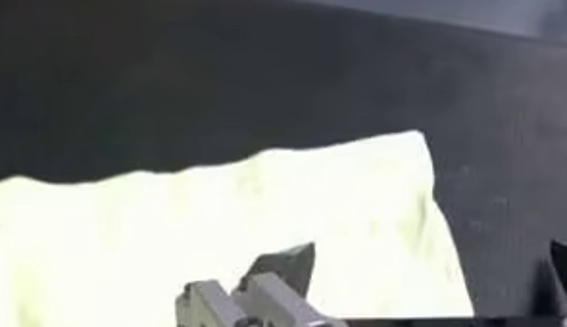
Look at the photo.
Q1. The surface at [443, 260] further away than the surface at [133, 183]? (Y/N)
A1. N.

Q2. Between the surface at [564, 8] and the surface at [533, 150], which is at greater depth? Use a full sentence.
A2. For the surface at [564, 8] versus the surface at [533, 150], the deeper object is the surface at [564, 8].

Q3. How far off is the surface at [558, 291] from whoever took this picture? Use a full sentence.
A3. In camera coordinates, the surface at [558, 291] has a depth of 0.209 metres.

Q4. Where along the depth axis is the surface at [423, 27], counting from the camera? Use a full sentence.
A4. The surface at [423, 27] is at a depth of 0.322 metres.

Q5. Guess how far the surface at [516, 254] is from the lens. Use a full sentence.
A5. The camera sees the surface at [516, 254] at a depth of 0.220 metres.

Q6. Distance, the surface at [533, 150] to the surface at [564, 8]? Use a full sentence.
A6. A string stretched from the surface at [533, 150] to the surface at [564, 8] would measure 1.652 metres.

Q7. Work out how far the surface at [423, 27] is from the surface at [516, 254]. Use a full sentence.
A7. The straight-line distance between the surface at [423, 27] and the surface at [516, 254] is 0.146 metres.

